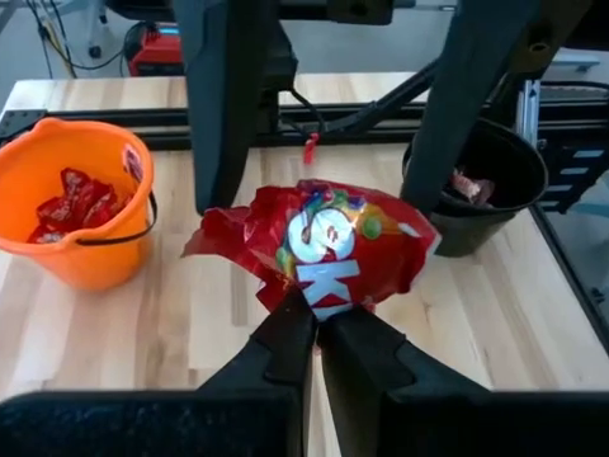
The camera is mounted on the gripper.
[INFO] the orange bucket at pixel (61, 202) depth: 43.9 cm
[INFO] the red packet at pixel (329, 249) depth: 8.9 cm
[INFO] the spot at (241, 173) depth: 11.0 cm
